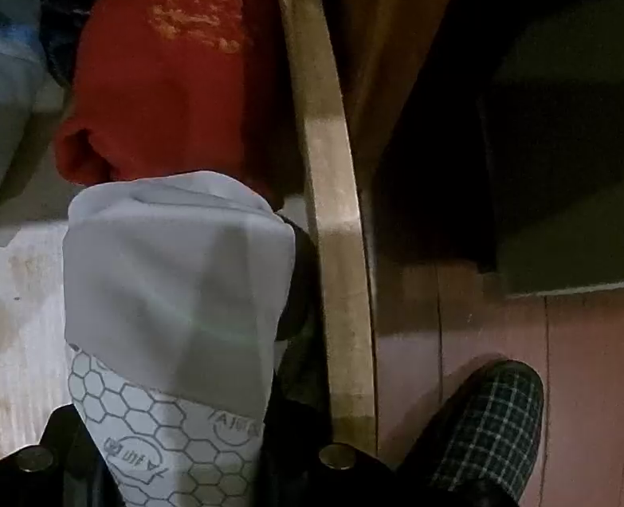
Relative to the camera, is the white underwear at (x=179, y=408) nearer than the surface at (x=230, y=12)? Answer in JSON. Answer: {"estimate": true}
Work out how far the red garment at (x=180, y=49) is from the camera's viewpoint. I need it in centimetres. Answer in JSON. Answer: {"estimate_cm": 12.9}
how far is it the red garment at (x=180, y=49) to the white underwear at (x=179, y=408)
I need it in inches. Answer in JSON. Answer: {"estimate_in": 3.9}
